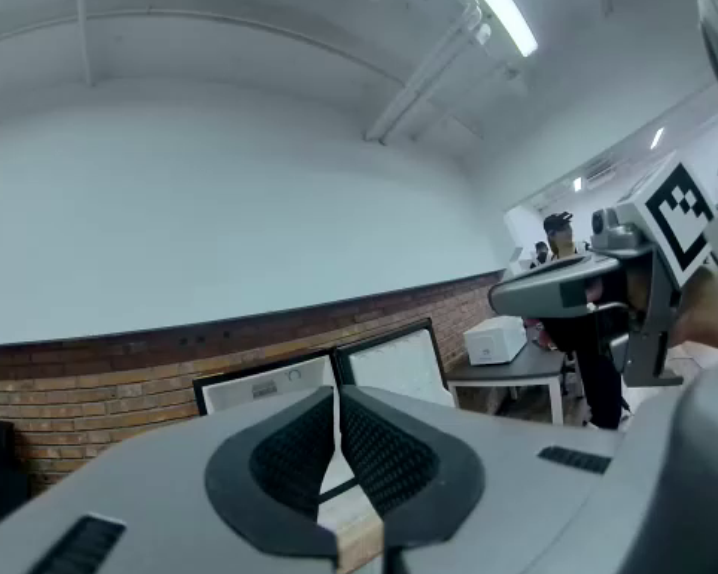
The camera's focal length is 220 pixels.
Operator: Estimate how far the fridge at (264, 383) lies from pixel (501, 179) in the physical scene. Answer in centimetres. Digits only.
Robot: 333.5
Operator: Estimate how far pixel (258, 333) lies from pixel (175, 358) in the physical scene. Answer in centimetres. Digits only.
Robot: 38.1
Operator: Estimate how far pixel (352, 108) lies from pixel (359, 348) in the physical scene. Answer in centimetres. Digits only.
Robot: 212.6
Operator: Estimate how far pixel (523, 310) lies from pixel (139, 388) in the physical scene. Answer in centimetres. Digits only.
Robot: 116.3
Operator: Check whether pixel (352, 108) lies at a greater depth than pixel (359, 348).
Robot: Yes.
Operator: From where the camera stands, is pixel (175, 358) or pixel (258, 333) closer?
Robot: pixel (175, 358)
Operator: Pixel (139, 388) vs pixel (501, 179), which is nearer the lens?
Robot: pixel (139, 388)
